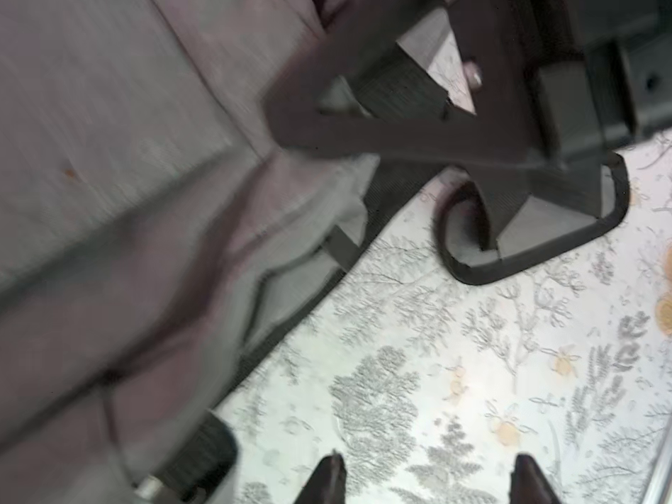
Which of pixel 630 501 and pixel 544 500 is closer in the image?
pixel 544 500

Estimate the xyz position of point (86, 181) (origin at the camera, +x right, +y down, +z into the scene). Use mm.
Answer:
(-67, -20, 149)

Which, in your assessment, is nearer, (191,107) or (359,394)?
(191,107)

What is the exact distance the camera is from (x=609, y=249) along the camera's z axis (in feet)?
1.036

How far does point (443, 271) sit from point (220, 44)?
0.626ft

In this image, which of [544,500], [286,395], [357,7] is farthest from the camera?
[286,395]

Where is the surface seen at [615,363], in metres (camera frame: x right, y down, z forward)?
(0.193, 0.073, 0.305)

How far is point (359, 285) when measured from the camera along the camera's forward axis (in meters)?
0.284

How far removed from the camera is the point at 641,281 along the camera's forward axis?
0.317m

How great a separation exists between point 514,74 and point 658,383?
1.023ft

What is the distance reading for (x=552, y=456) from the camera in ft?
0.954

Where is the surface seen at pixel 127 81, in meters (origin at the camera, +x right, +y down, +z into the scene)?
(-0.057, -0.046, 0.147)

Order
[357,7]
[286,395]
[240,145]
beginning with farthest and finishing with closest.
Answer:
[286,395]
[240,145]
[357,7]

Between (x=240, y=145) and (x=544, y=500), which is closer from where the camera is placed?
(x=544, y=500)

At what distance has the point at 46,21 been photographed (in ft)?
0.479

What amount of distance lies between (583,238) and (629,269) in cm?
5.1

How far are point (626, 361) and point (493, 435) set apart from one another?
0.369 ft

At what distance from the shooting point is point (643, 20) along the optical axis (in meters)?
0.080

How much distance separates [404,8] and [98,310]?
121 mm

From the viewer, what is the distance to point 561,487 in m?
0.291

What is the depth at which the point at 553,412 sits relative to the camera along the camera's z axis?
0.294 meters

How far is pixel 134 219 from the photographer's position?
15.2cm

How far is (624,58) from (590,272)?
26.4cm
